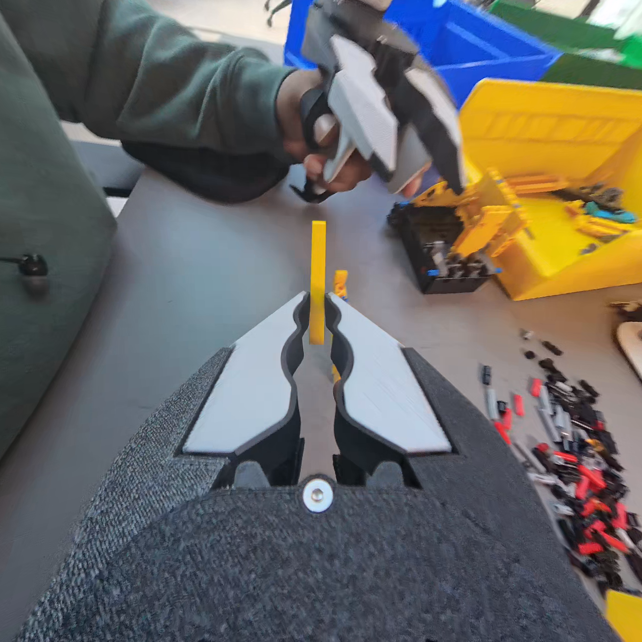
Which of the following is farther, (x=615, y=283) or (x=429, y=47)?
(x=429, y=47)

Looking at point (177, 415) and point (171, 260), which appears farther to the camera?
point (171, 260)

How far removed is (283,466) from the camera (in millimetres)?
171

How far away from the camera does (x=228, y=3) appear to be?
2470 millimetres

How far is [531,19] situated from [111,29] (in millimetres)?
674

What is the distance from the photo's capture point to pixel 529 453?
19.4cm

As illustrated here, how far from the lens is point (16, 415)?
0.149 metres

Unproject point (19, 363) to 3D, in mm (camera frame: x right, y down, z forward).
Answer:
(-169, 24, 151)

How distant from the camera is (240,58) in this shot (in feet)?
0.734

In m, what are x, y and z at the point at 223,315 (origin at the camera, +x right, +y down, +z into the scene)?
(-0.079, -0.004, 0.218)

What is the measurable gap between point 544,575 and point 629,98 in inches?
20.64

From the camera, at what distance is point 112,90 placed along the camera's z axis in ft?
0.819

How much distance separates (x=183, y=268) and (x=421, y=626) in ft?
0.833

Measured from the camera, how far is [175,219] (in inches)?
10.22

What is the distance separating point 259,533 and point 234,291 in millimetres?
205

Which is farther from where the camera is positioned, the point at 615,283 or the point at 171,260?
the point at 615,283

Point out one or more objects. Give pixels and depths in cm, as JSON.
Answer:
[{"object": "flat yellow strip", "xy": [318, 278], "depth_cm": 15.1}, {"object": "table", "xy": [208, 278], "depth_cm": 23.3}]

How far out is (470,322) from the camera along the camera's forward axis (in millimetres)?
250
